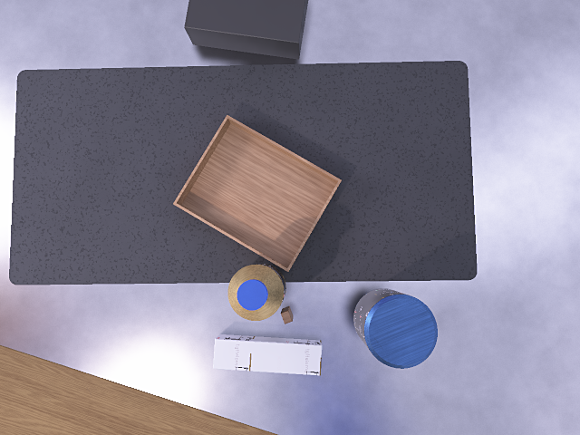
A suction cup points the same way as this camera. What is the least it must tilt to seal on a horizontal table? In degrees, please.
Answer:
5°
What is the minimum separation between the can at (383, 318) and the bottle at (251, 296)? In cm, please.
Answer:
9cm
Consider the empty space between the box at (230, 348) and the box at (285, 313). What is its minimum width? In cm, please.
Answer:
2cm
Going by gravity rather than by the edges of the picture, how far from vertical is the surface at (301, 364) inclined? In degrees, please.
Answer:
90°
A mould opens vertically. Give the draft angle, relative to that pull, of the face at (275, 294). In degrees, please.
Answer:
35°
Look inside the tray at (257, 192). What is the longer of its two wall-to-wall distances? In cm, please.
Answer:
16cm
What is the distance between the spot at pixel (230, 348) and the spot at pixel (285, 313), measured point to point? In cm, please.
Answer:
8cm
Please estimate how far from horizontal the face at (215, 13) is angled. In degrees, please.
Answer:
0°
